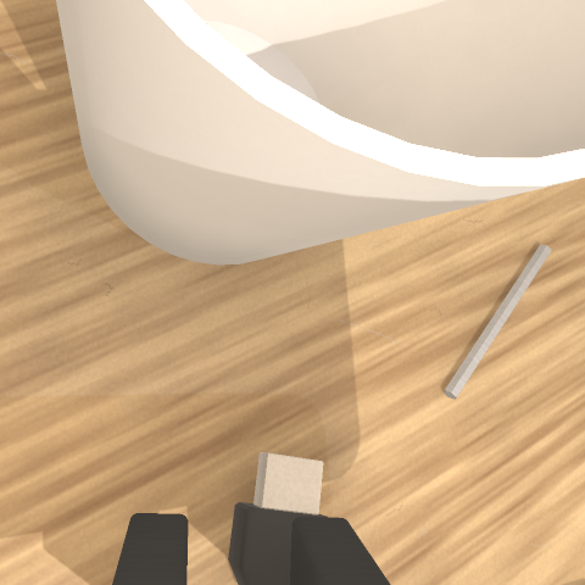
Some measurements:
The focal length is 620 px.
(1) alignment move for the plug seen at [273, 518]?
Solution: 8 mm to the right and 8 mm up.
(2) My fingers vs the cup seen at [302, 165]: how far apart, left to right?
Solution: 3 mm to the right.
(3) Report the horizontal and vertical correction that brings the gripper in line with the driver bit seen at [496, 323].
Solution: 69 mm to the right and 45 mm up.
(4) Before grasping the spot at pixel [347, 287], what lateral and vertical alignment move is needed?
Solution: 30 mm to the right and 55 mm up.
